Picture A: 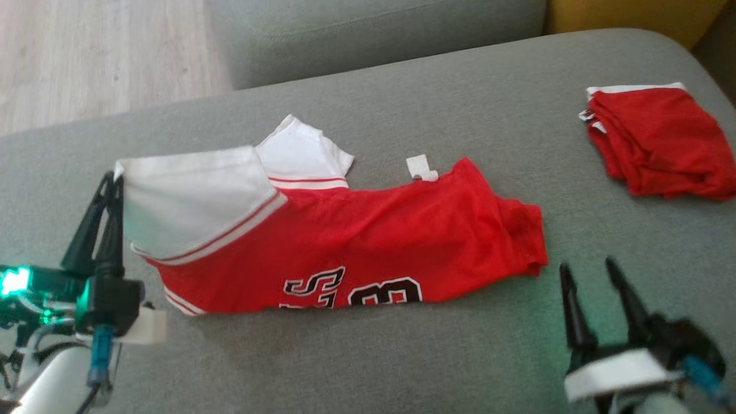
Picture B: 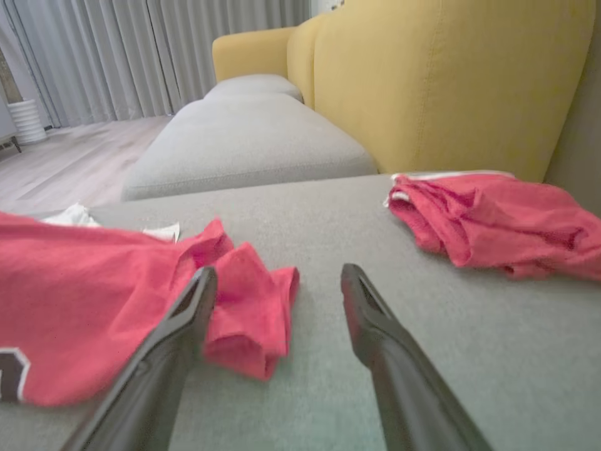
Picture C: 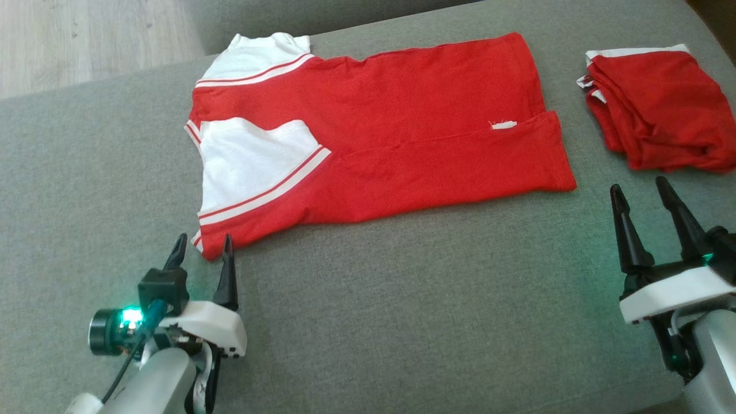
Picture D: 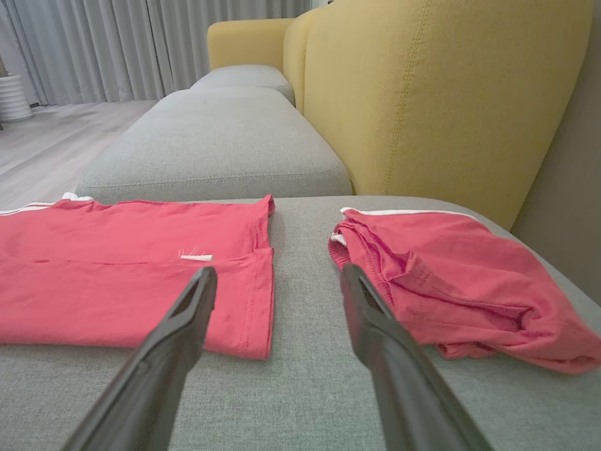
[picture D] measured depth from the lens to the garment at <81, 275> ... 23.3 centimetres
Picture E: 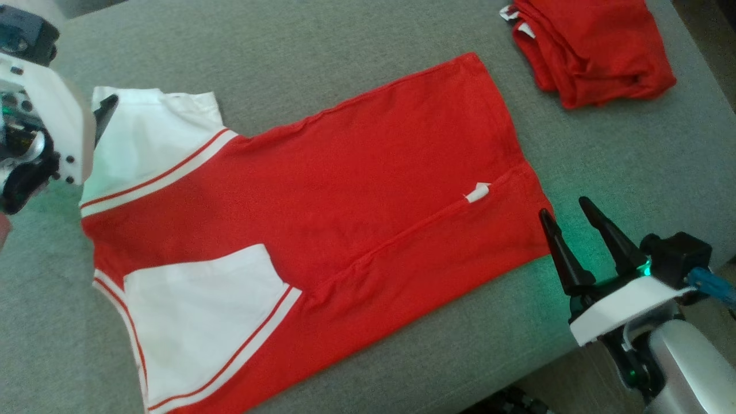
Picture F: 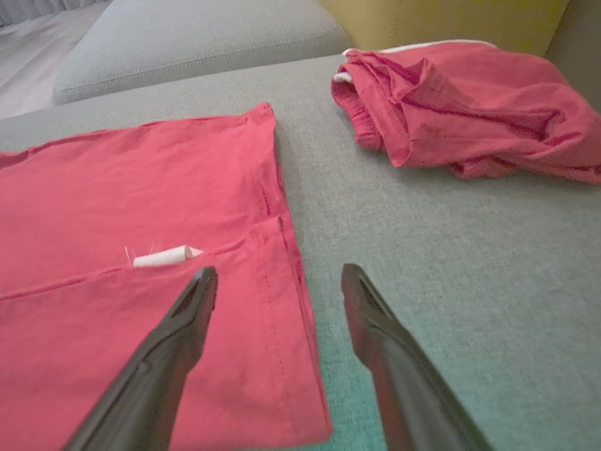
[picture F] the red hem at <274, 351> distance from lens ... 12.6 centimetres
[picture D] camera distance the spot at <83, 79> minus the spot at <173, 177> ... 259.8 centimetres
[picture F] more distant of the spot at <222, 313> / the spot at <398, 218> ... The spot at <398, 218>
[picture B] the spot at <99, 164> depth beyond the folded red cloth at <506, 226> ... 168.0 centimetres
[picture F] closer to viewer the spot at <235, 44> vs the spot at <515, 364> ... The spot at <515, 364>
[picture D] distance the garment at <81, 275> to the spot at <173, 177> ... 36.0 centimetres
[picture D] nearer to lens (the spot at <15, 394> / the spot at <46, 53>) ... The spot at <15, 394>
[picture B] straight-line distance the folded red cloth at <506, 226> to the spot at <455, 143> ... 40.2 centimetres
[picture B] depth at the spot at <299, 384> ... 16.9 centimetres
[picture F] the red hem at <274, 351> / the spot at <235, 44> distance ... 54.8 centimetres
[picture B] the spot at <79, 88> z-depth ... 321.6 centimetres
